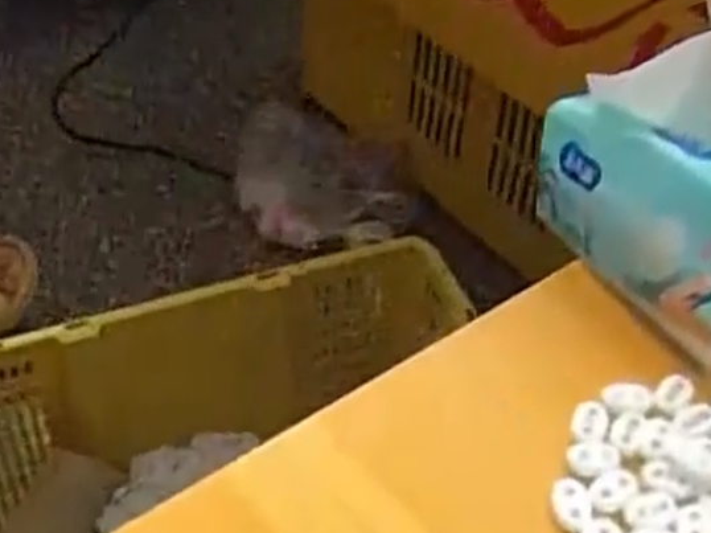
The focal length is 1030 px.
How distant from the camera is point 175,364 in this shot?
2.780ft

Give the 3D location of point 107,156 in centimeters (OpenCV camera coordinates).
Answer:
(-26.9, -12.0, 113.4)

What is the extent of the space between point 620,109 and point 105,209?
0.823m

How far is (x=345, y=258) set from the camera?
3.006 feet

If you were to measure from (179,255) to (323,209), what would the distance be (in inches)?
7.17

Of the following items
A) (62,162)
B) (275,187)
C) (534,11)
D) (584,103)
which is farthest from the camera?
(275,187)

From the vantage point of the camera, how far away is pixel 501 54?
105.0 cm

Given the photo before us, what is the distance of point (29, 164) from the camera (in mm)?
1167

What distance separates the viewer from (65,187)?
1173 mm

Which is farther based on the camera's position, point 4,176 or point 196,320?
point 4,176

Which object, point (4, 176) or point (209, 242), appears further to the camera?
point (209, 242)

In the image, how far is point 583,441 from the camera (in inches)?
17.16

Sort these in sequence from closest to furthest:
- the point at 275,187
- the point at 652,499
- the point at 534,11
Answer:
the point at 652,499 < the point at 534,11 < the point at 275,187

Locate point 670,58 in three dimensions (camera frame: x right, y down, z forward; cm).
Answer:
(15.1, -10.0, 48.5)

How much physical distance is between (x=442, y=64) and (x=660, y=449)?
28.33 inches

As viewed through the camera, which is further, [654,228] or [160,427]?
[160,427]

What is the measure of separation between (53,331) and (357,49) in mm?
496

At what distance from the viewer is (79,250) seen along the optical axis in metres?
1.242

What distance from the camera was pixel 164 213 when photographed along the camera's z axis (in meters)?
1.214

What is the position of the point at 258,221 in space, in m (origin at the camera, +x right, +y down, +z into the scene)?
(-0.121, -0.056, 1.298)

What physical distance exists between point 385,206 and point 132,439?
0.511 metres

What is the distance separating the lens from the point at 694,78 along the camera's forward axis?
0.486 metres

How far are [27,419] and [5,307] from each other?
0.253 metres
